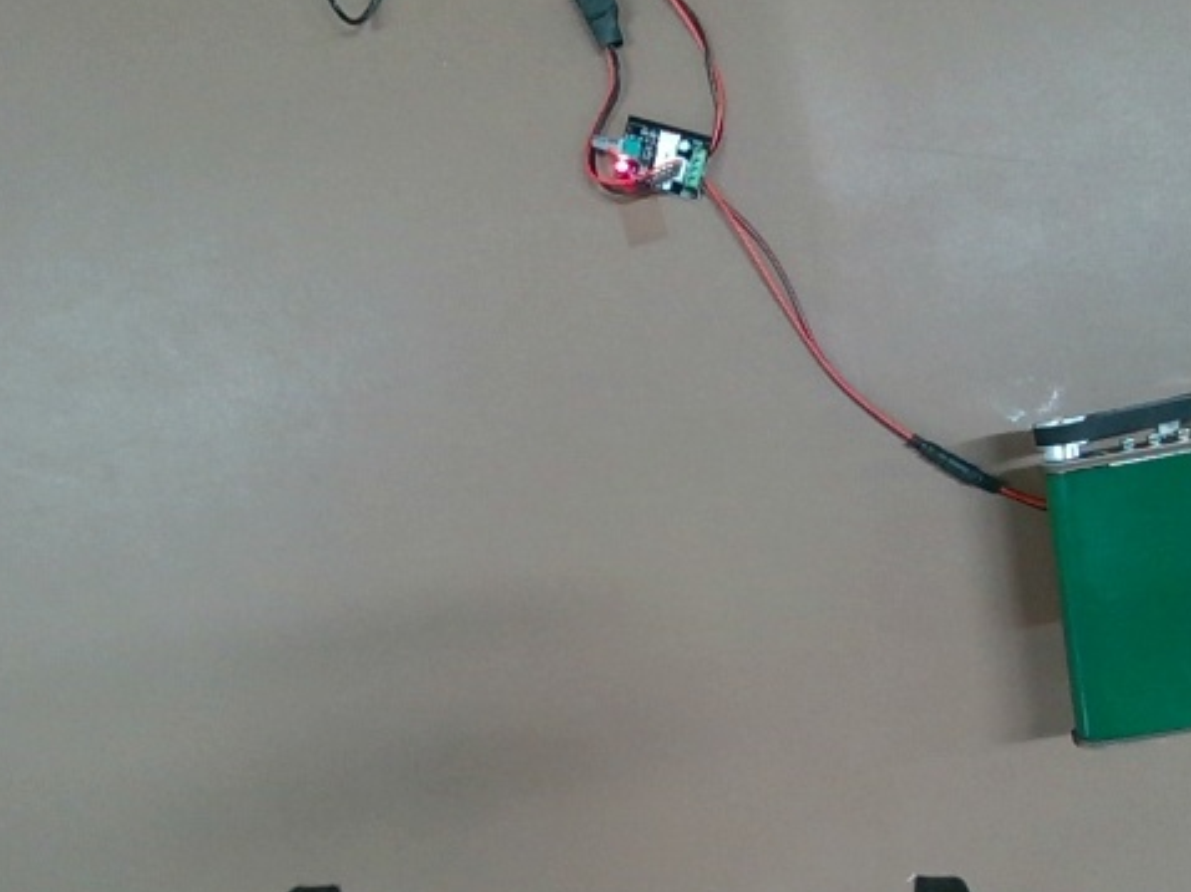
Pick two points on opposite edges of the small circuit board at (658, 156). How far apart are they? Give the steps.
Real size ≈ 5.1 cm
Opposite edges: (616, 144), (704, 170)
Size in pixels = √((704 − 616)² + (170 − 144)²) = 92 px
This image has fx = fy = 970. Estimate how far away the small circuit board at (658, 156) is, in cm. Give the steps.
Distance = focal length × real size ÷ size in pixels = 970 × 5.1 ÷ 92 = 53.8 cm
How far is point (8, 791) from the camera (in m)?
0.627
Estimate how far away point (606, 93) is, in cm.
54.3
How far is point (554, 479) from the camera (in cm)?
58.1
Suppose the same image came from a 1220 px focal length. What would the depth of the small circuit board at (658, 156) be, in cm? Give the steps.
Distance = focal length × real size ÷ size in pixels = 1220 × 5.1 ÷ 92 = 67.6 cm
